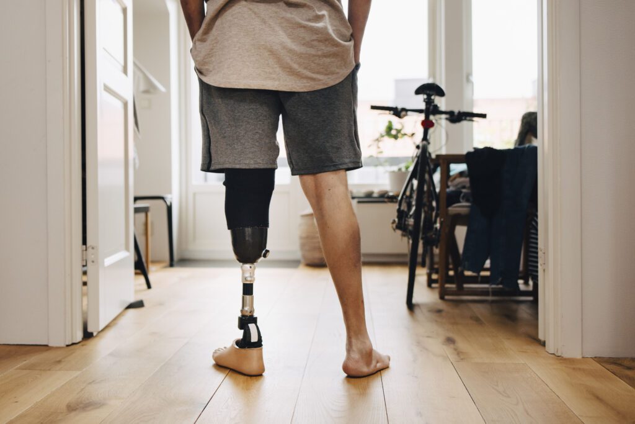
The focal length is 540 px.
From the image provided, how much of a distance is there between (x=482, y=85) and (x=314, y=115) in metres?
3.10

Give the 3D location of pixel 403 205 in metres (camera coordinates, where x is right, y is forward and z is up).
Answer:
(0.37, 2.35, 0.03)

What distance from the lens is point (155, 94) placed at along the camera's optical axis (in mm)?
4066

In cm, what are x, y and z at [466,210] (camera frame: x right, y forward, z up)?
(61, 222, 1)

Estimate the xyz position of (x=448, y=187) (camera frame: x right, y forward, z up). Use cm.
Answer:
(61, 252, 11)

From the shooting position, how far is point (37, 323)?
1.53 metres

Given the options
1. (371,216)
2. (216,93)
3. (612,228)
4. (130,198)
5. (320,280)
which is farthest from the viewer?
(371,216)

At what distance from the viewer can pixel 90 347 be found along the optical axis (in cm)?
150

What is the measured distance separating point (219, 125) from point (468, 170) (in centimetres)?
122

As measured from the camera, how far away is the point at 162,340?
1563mm

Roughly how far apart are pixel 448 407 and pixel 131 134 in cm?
155

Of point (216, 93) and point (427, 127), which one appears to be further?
point (427, 127)

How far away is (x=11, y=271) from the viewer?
1.54m

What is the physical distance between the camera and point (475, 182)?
2094 mm

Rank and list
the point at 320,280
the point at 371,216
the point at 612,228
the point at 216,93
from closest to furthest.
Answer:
the point at 216,93
the point at 612,228
the point at 320,280
the point at 371,216

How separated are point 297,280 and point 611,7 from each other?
6.41 ft

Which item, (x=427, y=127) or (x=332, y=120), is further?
(x=427, y=127)

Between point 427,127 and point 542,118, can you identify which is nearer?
point 542,118

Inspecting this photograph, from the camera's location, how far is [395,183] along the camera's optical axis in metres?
3.66

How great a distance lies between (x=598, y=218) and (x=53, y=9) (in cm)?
157

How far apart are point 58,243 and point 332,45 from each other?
96 centimetres

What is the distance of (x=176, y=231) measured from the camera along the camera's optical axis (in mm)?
4164

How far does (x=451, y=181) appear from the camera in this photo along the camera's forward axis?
254 cm
